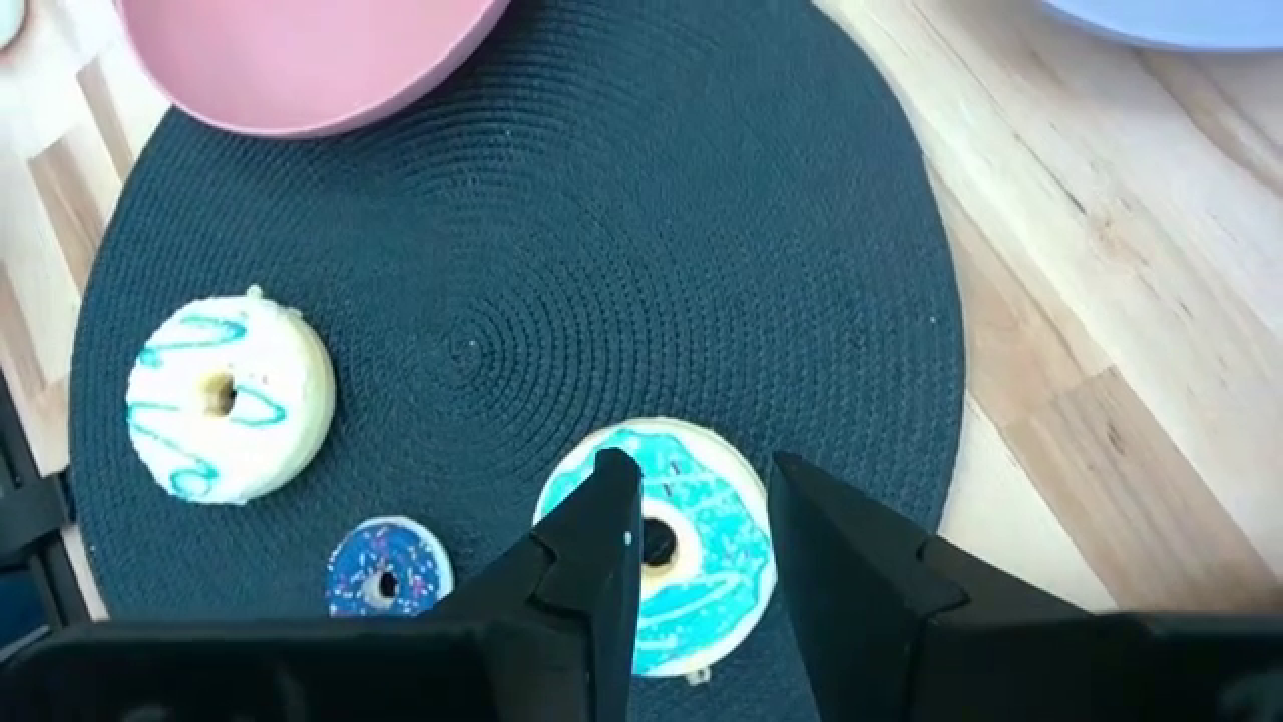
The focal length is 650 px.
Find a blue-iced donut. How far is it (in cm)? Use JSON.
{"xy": [389, 562], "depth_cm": 24.3}
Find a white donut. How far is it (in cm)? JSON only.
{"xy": [229, 398], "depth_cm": 26.0}
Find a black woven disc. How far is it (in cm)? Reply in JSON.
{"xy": [626, 239], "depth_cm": 25.4}
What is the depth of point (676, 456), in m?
0.21
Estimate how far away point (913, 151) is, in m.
0.23
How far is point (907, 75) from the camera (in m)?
0.24
